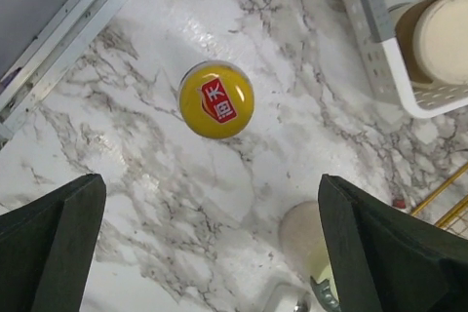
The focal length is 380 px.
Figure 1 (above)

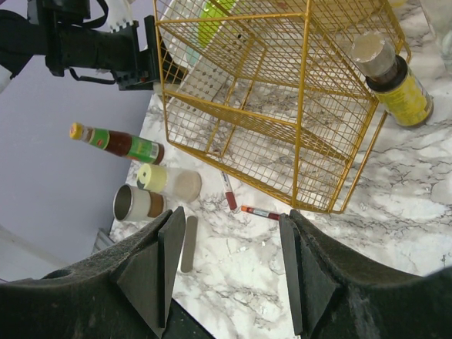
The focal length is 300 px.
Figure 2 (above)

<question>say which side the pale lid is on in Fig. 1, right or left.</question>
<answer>right</answer>
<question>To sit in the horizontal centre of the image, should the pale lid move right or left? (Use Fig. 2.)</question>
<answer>left</answer>
